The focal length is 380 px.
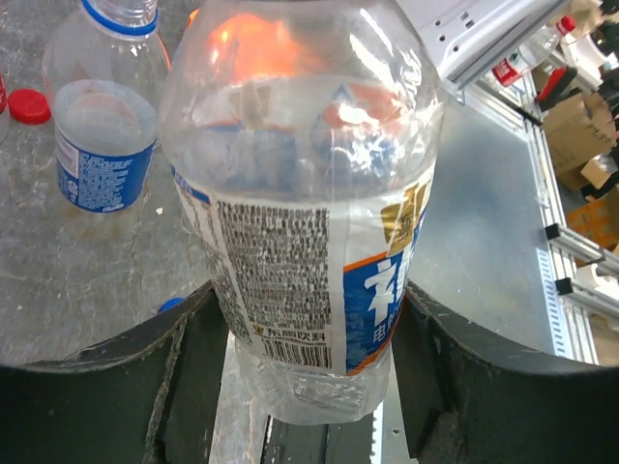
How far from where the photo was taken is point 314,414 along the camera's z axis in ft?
0.421

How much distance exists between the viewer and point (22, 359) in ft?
0.906

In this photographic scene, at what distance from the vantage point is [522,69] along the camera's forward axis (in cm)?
81.0

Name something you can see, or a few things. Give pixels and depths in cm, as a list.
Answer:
- blue-labelled bottle [102, 145]: 21.1 cm
- red cap [29, 107]: 33.6 cm

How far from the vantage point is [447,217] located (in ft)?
1.950

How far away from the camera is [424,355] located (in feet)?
0.342

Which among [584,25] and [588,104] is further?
[588,104]

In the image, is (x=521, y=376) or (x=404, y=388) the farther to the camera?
(x=404, y=388)

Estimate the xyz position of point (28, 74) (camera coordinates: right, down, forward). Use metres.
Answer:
(-0.274, -0.151, 0.358)

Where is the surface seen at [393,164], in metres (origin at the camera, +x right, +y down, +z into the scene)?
(0.015, -0.014, 0.075)

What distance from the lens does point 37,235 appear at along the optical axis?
311 millimetres

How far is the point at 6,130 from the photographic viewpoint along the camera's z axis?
32.8 cm

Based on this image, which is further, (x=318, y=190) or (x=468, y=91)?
(x=468, y=91)

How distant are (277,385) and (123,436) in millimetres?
64

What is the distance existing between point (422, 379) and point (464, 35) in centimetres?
40.6

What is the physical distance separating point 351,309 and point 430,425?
0.125 ft

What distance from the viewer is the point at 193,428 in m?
0.100

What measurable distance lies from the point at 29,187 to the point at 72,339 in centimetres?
13.7
